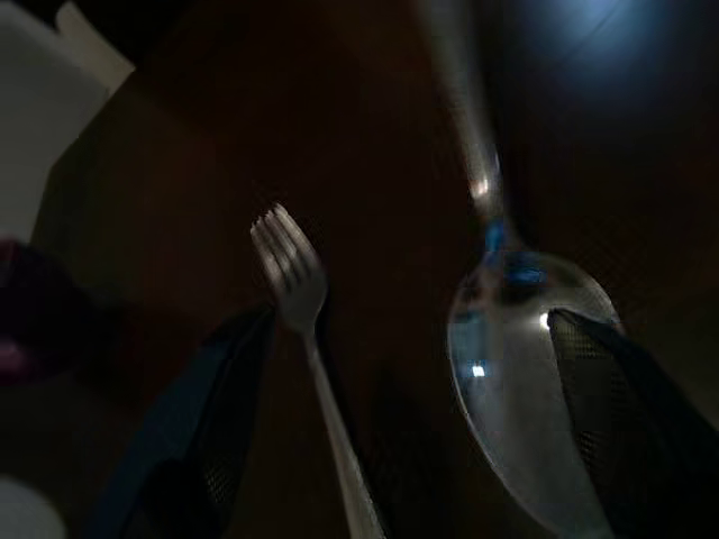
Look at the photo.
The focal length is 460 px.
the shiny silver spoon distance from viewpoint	5.0 inches
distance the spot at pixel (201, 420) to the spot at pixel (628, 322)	4.0 inches
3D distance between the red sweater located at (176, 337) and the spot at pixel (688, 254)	red sweater not found
